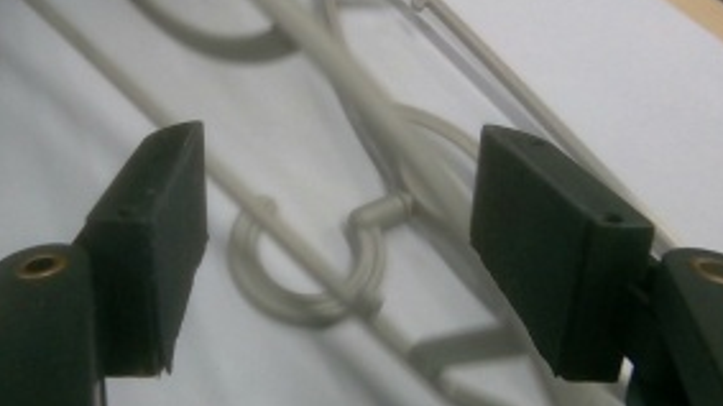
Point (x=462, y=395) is 0.0 centimeters above the work surface.
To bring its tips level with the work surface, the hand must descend 12.2 centimeters.
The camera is 20.8 centimeters above the work surface.
